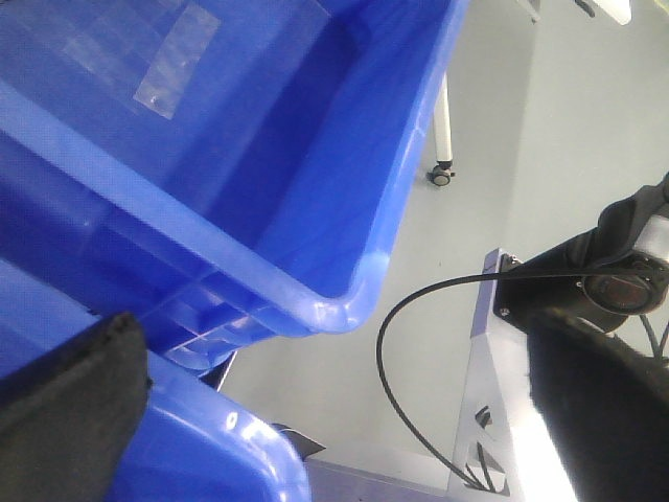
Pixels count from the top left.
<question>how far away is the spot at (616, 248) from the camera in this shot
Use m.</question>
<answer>0.421 metres.</answer>
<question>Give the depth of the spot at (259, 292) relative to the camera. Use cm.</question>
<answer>Maybe 19.7 centimetres.</answer>
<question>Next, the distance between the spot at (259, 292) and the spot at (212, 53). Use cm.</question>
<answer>It's about 31.4 centimetres.</answer>
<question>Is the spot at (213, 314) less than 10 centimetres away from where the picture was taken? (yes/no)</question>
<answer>No.</answer>
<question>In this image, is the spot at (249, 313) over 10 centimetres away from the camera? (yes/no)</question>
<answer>Yes.</answer>
